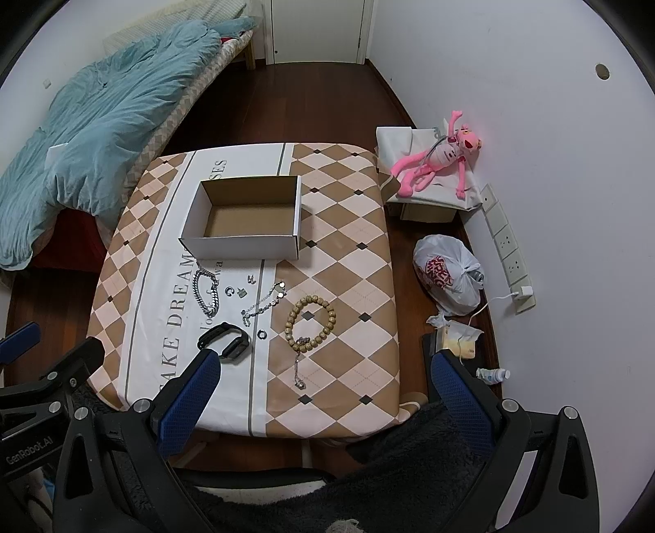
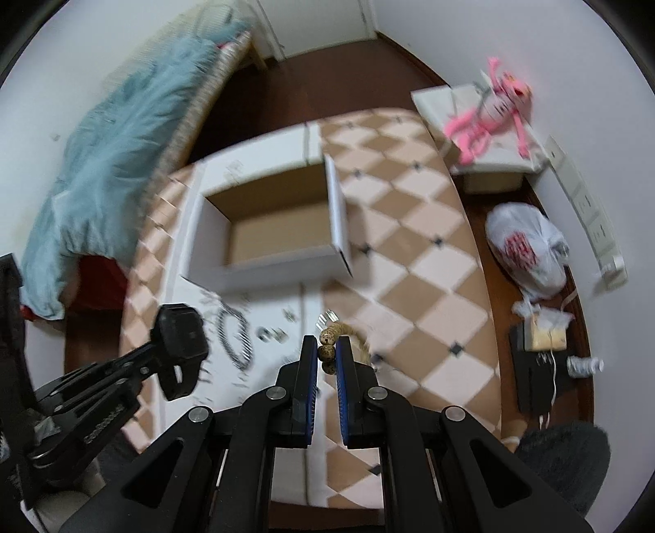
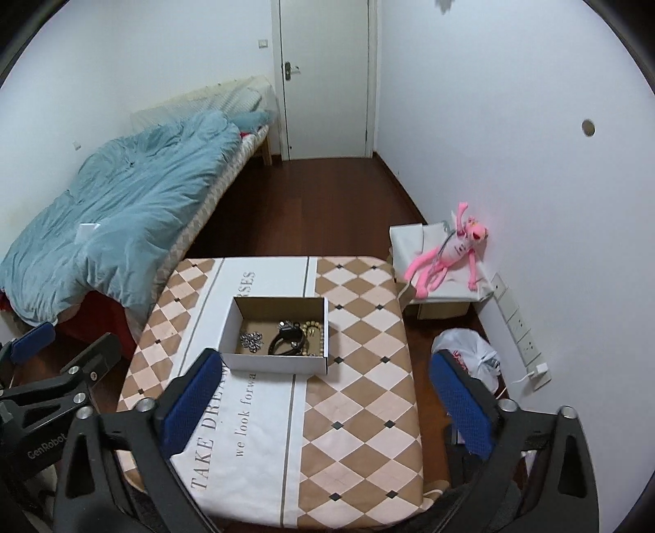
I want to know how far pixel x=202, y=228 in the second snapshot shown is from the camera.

Somewhere near 29.1 cm.

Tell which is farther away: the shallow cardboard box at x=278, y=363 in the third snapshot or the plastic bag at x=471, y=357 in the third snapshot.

The plastic bag is further away.

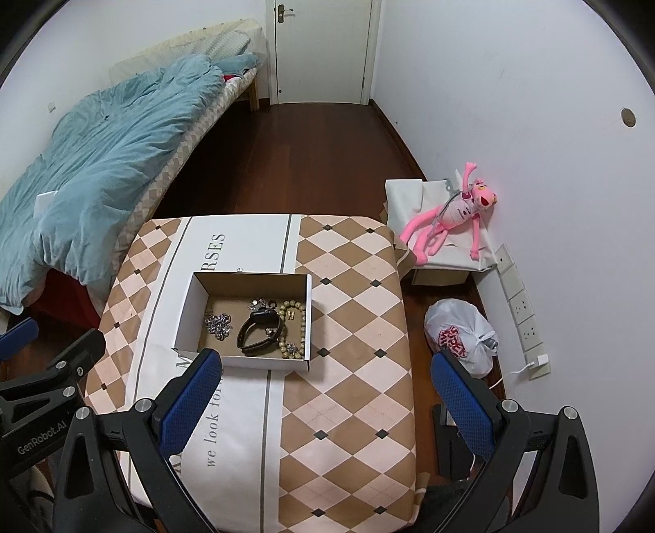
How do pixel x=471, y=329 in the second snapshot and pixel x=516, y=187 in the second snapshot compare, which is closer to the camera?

Pixel x=471, y=329 in the second snapshot is nearer the lens.

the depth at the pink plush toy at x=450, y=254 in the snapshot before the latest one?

The camera is 90.4 cm from the pink plush toy at x=450, y=254 in the snapshot before the latest one.

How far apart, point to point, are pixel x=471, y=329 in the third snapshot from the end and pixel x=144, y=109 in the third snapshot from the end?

Best guess: 97.9 cm.

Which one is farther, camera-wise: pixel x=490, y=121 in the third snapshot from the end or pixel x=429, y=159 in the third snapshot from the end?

Looks like pixel x=490, y=121 in the third snapshot from the end.

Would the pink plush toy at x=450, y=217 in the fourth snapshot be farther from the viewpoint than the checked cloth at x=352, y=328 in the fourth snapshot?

yes

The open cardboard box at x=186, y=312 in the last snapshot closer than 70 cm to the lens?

yes

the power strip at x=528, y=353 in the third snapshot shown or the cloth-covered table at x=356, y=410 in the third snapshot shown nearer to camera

Going with the cloth-covered table.

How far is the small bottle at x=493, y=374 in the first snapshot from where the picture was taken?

About 63.4 cm from the camera.

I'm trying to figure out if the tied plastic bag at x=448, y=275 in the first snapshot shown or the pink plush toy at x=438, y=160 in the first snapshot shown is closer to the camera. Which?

It looks like the tied plastic bag is nearer.

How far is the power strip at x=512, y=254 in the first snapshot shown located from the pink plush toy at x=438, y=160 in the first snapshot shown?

Close to 43.5 cm.

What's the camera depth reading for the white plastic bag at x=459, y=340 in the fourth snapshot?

Roughly 62.9 cm from the viewpoint.

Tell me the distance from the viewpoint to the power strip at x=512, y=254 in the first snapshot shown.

Maybe 63.0 cm.

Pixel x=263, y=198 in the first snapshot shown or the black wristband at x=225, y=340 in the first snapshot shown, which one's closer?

The black wristband at x=225, y=340 in the first snapshot shown sits closer.

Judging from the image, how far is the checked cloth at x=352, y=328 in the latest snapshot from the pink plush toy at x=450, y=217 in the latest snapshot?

Approximately 64.7 cm.

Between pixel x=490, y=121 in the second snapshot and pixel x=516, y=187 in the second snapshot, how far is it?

It's about 23.5 cm.

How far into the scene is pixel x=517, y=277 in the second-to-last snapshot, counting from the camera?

I'd estimate 65.4 cm.

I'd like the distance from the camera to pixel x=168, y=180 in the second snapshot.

47.0 cm, roughly.

